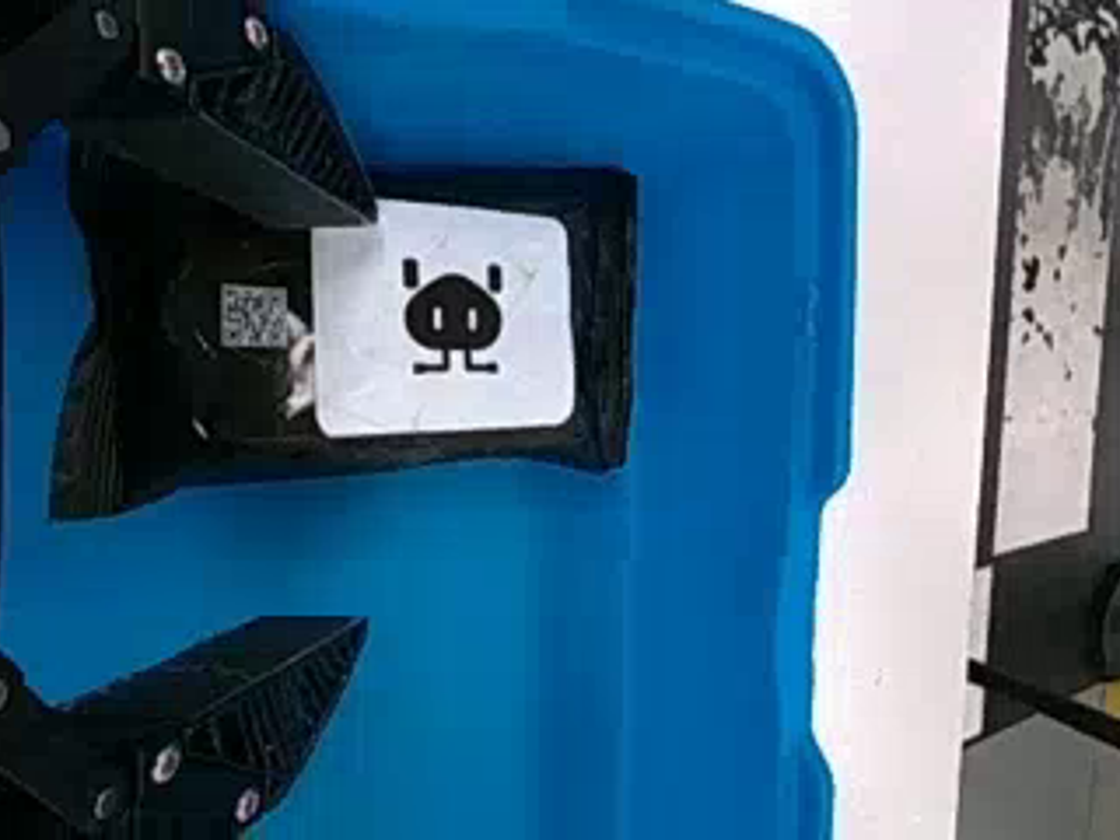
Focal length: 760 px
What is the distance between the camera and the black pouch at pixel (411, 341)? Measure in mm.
~182 millimetres
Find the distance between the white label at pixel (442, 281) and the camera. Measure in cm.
~18.6 centimetres
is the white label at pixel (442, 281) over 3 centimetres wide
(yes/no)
Yes
